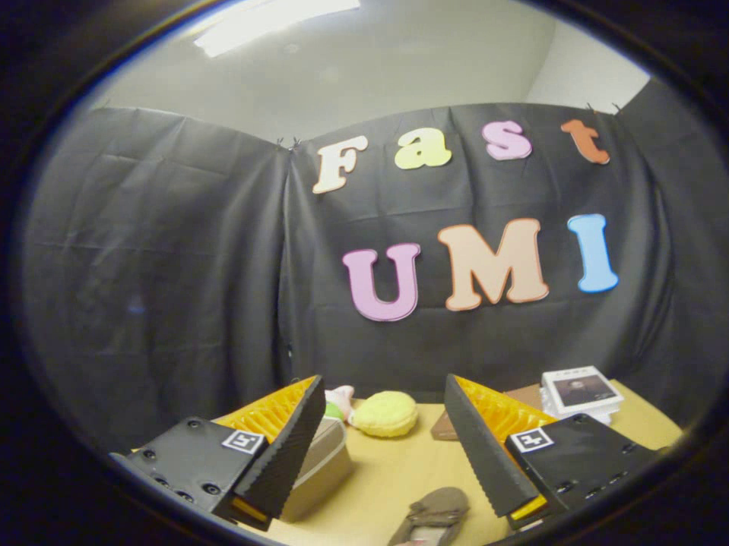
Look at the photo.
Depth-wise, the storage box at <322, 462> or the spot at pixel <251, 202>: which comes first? storage box at <322, 462>
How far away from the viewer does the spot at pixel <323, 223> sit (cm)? 112.4
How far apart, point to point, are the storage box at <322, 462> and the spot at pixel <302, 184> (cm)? 128.0
